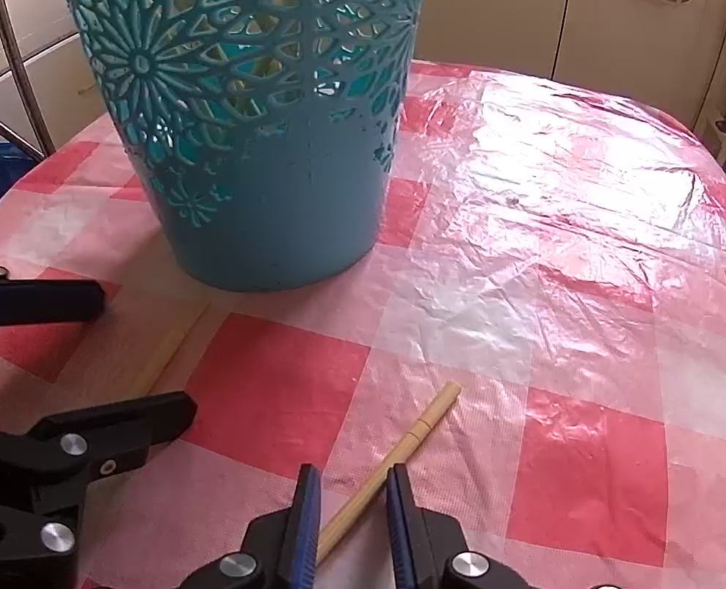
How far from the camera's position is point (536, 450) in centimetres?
12.8

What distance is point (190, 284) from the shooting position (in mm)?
178

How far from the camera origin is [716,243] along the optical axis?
0.676ft

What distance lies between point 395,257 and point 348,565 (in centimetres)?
12.2

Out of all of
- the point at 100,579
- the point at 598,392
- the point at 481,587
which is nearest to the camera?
the point at 481,587

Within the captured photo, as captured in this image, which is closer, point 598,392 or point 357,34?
point 357,34

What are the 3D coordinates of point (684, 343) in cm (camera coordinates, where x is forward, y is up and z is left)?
(15.8, -1.5, -13.7)

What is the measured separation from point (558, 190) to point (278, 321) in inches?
6.55

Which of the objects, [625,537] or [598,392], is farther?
[598,392]

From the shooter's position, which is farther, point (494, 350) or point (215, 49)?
point (494, 350)

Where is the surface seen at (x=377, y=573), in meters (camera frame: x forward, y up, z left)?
(0.104, -0.073, -0.004)

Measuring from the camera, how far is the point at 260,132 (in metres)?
0.12

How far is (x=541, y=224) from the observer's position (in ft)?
0.68

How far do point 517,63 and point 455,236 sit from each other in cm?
114.3

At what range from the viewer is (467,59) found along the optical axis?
113.9cm

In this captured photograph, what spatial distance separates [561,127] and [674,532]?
262 millimetres

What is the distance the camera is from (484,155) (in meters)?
0.25

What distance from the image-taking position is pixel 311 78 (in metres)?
0.11

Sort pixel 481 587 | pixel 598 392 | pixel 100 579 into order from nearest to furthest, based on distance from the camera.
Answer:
pixel 481 587 < pixel 100 579 < pixel 598 392

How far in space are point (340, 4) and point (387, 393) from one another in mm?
117

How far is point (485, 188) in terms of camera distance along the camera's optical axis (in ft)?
0.74

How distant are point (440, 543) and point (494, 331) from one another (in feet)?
0.31

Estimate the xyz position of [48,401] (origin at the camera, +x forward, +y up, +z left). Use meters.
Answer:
(0.139, -0.036, 0.120)
